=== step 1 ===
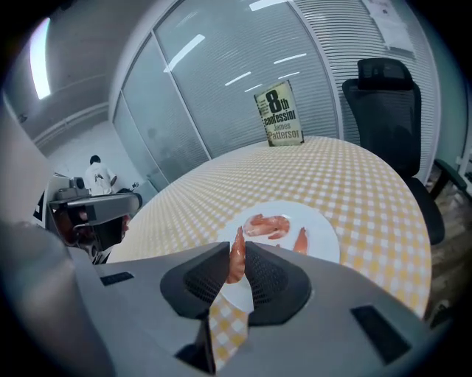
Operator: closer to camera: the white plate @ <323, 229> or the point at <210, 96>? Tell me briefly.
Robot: Closer: the white plate @ <323, 229>
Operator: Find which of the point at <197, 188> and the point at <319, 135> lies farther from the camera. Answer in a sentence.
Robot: The point at <319, 135> is deeper.
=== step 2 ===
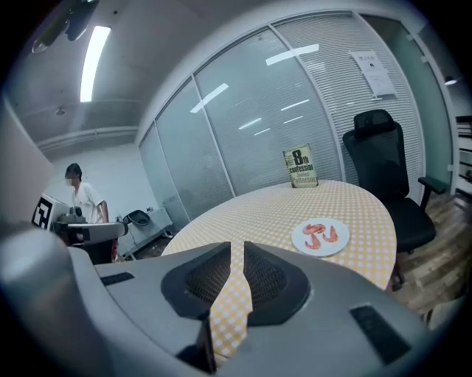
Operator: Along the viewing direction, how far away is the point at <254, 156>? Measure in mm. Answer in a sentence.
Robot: I'd say 1023 mm.
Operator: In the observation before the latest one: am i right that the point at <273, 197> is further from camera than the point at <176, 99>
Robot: No
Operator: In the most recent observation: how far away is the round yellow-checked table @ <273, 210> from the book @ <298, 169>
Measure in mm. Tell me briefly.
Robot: 315 mm or so.
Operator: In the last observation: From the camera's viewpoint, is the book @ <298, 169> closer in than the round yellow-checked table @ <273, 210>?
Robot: No
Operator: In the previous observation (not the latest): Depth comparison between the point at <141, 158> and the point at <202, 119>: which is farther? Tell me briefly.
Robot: Probably the point at <141, 158>.
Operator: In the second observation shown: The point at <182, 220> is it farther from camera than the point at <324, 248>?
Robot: Yes
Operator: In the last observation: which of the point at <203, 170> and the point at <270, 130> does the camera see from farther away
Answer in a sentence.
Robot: I'd go with the point at <203, 170>.
